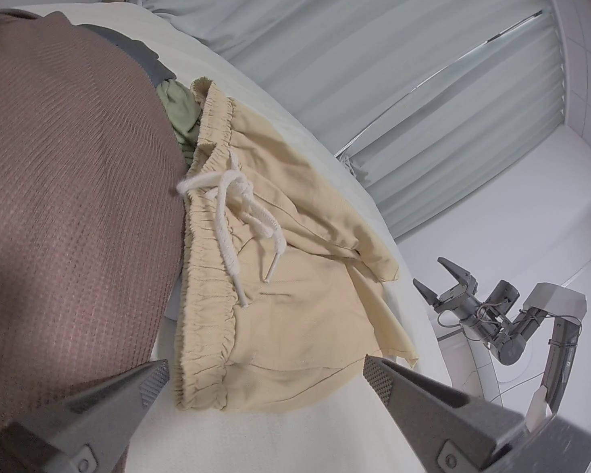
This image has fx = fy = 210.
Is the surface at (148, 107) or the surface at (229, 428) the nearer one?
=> The surface at (229, 428).
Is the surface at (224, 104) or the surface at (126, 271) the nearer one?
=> The surface at (126, 271).
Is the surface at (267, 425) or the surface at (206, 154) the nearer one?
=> The surface at (267, 425).
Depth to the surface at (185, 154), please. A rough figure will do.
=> Approximately 7 inches.
